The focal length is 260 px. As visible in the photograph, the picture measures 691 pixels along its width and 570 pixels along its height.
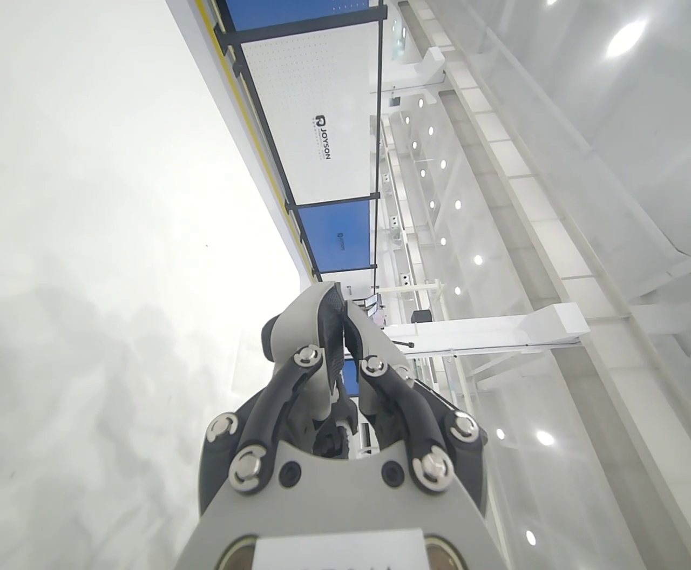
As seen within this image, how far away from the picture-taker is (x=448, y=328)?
3.21m

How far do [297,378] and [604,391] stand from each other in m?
3.72

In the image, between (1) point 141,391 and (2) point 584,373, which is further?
(2) point 584,373

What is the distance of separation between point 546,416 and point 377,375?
13.463ft

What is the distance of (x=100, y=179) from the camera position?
18.1cm

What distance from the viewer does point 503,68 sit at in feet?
11.88

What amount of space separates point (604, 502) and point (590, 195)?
10.476 ft

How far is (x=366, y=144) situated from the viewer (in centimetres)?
210.7

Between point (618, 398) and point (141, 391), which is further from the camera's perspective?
point (618, 398)

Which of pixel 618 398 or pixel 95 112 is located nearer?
pixel 95 112

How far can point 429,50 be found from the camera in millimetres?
4206

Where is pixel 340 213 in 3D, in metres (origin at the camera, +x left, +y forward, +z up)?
(0.015, 2.690, 0.963)

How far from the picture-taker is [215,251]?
326 mm

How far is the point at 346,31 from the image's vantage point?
4.971 ft

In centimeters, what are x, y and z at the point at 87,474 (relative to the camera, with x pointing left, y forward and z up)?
(16.7, 15.2, -11.3)

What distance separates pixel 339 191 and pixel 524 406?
366.8cm

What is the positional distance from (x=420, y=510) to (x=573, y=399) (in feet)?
12.75

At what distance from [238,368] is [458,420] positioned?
1.155ft

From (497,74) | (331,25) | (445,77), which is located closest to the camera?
(331,25)

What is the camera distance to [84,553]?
0.14 metres

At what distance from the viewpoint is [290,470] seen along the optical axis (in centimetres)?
6.3

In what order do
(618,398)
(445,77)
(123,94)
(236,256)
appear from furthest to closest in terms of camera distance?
(445,77), (618,398), (236,256), (123,94)

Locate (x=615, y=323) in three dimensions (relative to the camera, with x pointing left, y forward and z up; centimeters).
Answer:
(-280.7, 242.0, -23.0)
